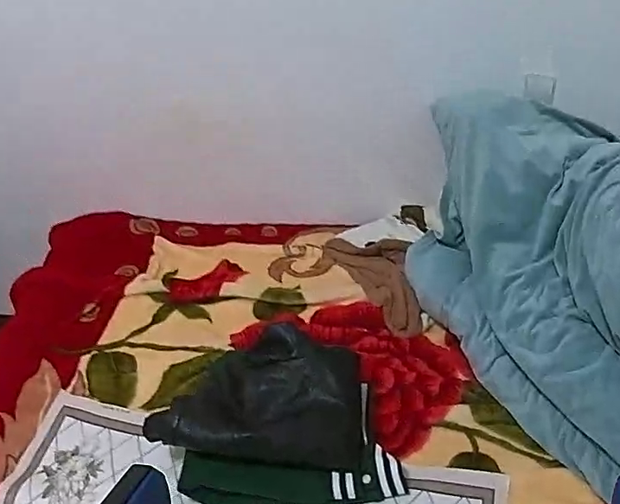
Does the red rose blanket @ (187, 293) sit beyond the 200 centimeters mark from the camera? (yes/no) No
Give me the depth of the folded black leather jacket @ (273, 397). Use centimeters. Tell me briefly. 81.0 centimeters, roughly.
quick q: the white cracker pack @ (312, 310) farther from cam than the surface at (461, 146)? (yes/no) I don't see the white cracker pack anywhere in the frame.
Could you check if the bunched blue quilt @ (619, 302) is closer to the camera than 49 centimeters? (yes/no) No
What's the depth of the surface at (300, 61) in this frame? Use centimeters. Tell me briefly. Close to 123.8 centimeters.
